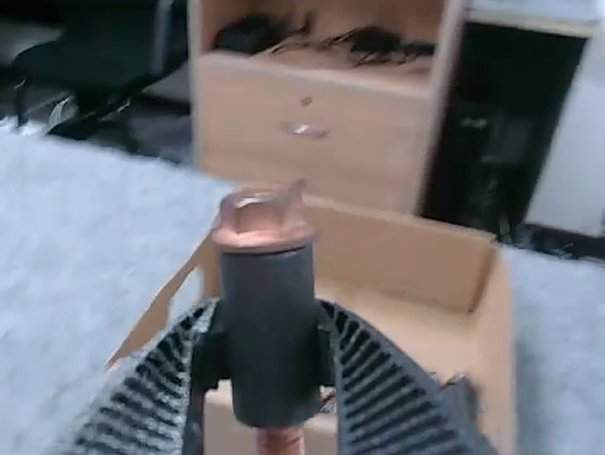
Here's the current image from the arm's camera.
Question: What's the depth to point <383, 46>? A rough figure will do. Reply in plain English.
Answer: The photo places point <383, 46> at a depth of 1284 mm.

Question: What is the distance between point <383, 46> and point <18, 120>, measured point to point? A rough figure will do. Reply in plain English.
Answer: The actual distance between point <383, 46> and point <18, 120> is close to 1056 mm.

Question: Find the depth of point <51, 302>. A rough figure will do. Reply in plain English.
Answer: From where the picture was taken, point <51, 302> is about 395 mm away.

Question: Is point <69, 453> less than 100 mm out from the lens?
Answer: Yes.

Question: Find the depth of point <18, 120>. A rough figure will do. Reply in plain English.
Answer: From the lens, point <18, 120> is about 1653 mm away.

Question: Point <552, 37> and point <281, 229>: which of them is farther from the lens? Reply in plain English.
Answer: Between point <552, 37> and point <281, 229>, the more distant from the lens is point <552, 37>.

